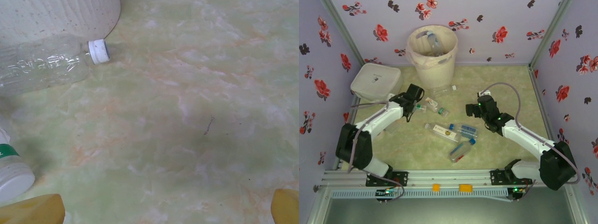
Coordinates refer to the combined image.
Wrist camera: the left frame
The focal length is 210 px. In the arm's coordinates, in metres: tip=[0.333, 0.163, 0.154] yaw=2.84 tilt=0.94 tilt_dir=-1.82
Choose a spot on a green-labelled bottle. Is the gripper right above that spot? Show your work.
Green-labelled bottle: pixel (6, 176)
Where the gripper would land: (177, 220)
Offset right in the image ≈ -0.167 m
Offset up in the image ≈ 0.040 m
Image right, in the arm's axes = (cos(yaw), sin(yaw)) = (cos(2.84), sin(2.84)) = (-0.955, 0.297)
Image up, in the arm's axes = (-sin(yaw), cos(yaw)) = (-0.297, -0.955)
Move = offset right * image right + offset up * image up = -0.167 * (-0.955, 0.297) + 0.040 * (-0.297, -0.955) = (0.148, -0.088) m
New position = tip + move = (0.333, 0.163) + (0.148, -0.088) = (0.481, 0.075) m
Distance to move = sqrt(0.148^2 + (-0.088)^2) = 0.172 m
Lined up (within 0.02 m)? 0.172 >= 0.02, so no
